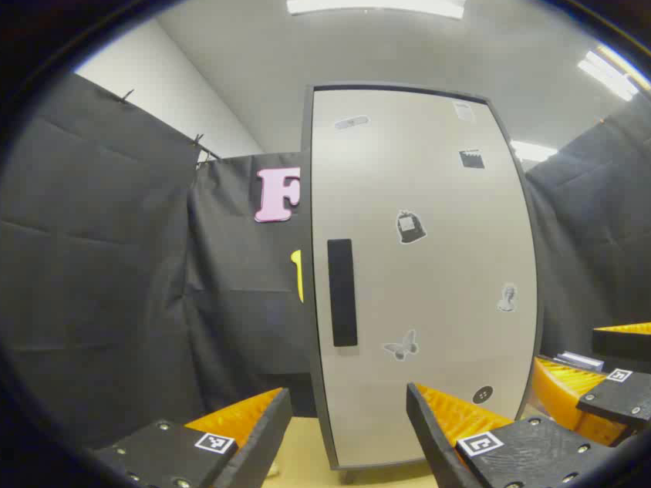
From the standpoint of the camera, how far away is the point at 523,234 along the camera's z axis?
0.33 metres

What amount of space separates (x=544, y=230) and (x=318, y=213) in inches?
47.42

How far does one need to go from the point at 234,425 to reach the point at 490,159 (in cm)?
53.4

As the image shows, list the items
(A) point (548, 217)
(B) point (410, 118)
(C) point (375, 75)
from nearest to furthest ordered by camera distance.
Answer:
(B) point (410, 118) < (A) point (548, 217) < (C) point (375, 75)

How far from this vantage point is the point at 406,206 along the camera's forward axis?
0.35 m

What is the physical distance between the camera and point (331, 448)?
0.932ft

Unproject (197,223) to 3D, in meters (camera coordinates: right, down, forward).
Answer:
(-0.628, -0.125, 1.096)

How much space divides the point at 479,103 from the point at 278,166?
1.10m

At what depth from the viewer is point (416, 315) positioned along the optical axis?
32.0 centimetres

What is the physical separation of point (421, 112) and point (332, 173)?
9.40 inches

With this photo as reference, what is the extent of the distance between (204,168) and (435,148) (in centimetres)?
130.8

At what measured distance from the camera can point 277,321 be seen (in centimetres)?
96.3

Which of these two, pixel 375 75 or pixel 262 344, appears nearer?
pixel 262 344

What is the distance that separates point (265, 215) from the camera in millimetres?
1203

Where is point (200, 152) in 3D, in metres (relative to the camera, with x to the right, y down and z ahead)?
(-0.783, -0.658, 1.304)

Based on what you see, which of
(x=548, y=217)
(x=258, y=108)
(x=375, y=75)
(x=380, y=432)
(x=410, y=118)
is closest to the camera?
(x=380, y=432)

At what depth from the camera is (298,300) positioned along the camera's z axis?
995 mm

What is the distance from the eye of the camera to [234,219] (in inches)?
45.97

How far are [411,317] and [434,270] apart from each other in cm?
8.4

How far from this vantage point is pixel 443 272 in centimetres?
32.9

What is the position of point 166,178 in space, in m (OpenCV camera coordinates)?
(-0.770, -0.370, 0.973)

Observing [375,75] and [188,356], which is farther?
[375,75]

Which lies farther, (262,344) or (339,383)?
(262,344)
